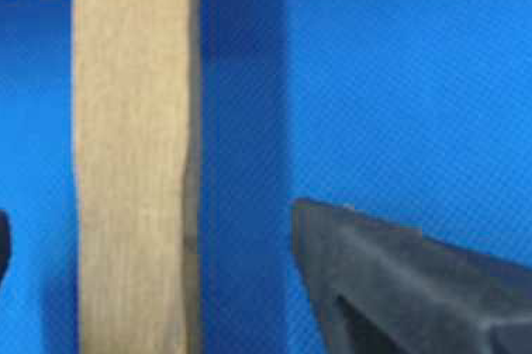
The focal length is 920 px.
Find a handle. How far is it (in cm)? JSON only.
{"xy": [137, 107], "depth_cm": 15.1}
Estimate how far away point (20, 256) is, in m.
0.145
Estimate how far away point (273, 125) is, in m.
0.150
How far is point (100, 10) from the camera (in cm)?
15.5
